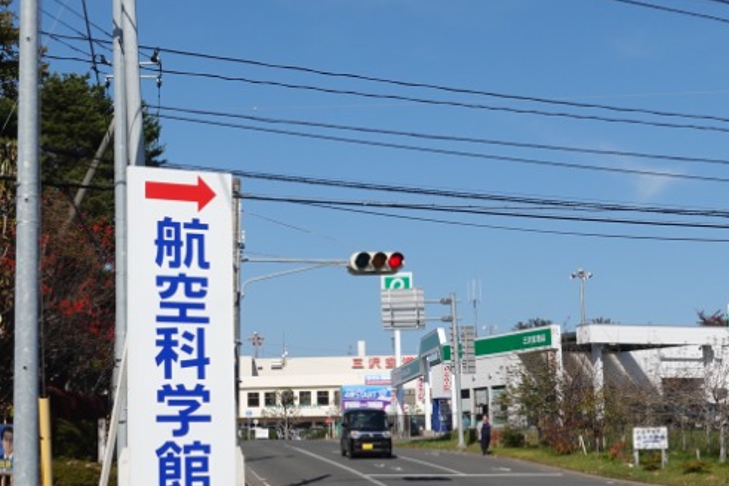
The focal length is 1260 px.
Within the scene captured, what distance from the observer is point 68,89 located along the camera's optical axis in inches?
2234

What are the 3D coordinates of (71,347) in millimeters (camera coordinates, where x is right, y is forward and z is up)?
(-9379, 40111, -3355)

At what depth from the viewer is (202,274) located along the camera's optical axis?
11200 millimetres

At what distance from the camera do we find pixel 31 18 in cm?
1115

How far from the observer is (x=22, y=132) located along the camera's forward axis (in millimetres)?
11002

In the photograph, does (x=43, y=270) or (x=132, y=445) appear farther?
(x=43, y=270)

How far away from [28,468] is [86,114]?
156 ft

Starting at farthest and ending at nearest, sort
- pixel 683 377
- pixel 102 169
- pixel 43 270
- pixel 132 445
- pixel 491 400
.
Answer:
pixel 491 400 > pixel 102 169 > pixel 683 377 > pixel 43 270 > pixel 132 445

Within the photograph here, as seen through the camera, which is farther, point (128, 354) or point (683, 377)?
point (683, 377)

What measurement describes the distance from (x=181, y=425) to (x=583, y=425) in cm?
4004

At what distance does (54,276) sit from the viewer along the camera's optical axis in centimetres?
3912

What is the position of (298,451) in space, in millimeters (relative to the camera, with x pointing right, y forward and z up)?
(-3296, 63152, -10383)

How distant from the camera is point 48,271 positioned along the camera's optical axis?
38890 millimetres

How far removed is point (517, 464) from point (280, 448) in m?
21.9

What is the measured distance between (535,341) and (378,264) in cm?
3528

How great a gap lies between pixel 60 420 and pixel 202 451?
35716mm

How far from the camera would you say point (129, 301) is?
1079 cm

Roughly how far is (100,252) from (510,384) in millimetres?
24931

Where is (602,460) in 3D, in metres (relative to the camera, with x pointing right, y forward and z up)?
(8.36, 45.37, -7.65)

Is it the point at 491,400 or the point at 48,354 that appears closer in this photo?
the point at 48,354

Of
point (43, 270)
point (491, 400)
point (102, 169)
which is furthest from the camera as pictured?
point (491, 400)

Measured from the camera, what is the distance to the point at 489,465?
46885mm

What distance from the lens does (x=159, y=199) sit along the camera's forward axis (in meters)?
11.1
